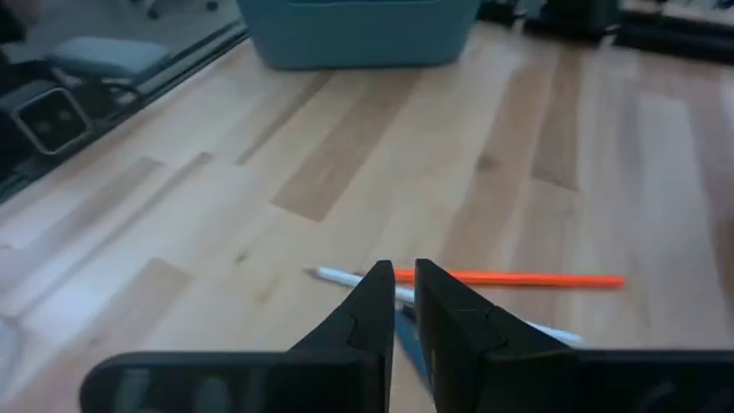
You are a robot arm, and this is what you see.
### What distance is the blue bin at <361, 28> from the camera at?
374 millimetres

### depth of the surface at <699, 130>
354 millimetres

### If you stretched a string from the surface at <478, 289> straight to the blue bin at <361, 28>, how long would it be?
281 millimetres

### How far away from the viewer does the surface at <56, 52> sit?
682 millimetres

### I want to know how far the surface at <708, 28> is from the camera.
463 millimetres

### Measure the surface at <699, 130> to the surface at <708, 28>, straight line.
215 millimetres

